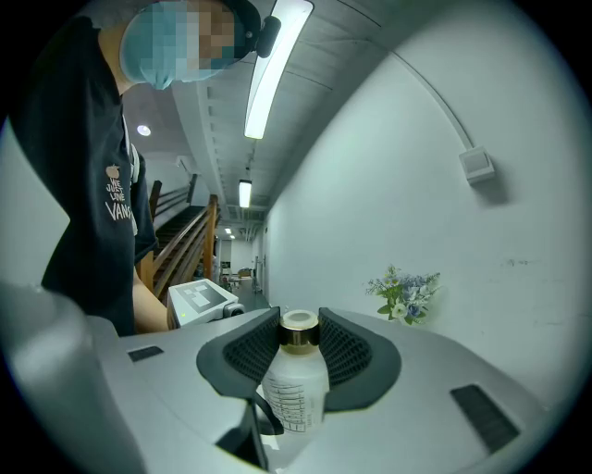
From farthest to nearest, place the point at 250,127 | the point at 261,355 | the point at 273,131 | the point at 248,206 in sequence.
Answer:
the point at 248,206 > the point at 273,131 > the point at 250,127 > the point at 261,355

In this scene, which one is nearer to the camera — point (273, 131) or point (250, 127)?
point (250, 127)

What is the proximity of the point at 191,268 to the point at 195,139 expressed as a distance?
75.26 inches

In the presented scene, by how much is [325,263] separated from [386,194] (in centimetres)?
63.3

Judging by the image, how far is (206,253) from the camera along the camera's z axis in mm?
2530

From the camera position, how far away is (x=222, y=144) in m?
1.865

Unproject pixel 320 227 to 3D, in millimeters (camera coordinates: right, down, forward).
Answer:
(187, -79, 1125)

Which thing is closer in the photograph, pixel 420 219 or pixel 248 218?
pixel 420 219

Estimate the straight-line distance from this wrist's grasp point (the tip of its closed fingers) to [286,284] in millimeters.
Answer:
1841

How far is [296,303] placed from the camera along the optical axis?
1.461 meters

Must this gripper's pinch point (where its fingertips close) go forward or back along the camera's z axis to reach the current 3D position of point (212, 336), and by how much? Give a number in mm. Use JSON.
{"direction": "back", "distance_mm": 53}

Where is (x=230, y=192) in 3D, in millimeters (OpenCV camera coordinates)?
(-1760, -1181, 3369)

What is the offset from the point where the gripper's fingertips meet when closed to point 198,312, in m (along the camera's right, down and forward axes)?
(-0.104, 0.031, 0.018)

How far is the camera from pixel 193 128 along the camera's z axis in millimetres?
1262

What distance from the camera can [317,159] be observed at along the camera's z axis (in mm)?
1261

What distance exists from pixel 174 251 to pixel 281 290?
1.537m

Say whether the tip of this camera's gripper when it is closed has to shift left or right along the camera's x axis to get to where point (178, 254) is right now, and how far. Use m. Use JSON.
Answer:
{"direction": "left", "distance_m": 1.336}

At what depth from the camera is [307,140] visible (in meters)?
1.534

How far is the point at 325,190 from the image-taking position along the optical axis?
1.096 meters

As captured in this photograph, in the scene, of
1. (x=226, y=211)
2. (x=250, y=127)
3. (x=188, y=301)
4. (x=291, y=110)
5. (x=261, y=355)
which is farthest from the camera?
(x=226, y=211)

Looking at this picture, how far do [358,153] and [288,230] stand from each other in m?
1.403

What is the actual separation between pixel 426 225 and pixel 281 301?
2013mm

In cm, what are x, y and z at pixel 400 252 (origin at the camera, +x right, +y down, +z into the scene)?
(41.3, 6.2, 48.6)

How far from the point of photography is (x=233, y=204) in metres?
3.953

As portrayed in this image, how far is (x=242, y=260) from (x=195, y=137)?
11.192 feet

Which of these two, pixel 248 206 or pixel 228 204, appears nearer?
pixel 248 206

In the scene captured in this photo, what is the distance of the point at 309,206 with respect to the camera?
135.9 centimetres
